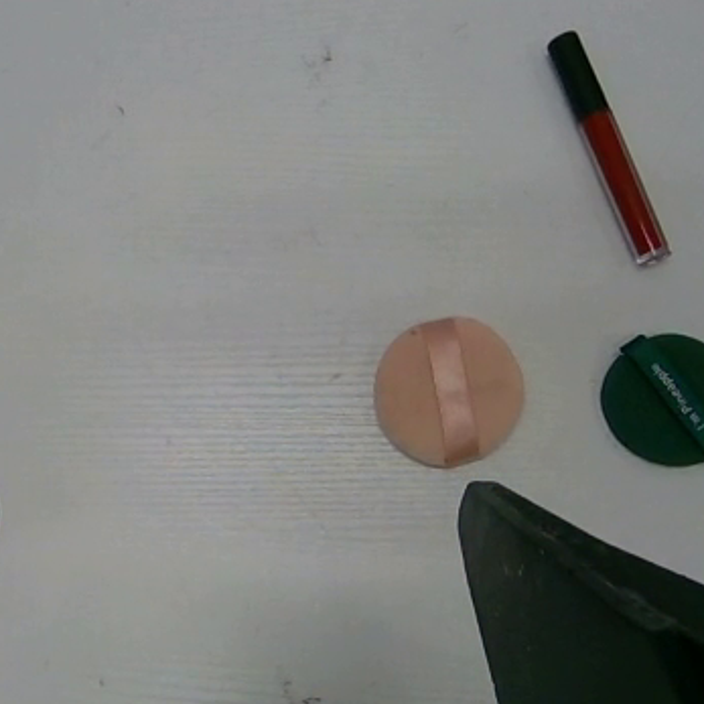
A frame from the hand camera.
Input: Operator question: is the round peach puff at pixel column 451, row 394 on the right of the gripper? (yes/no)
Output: yes
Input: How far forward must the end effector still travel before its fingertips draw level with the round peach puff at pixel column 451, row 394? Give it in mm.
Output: 117 millimetres
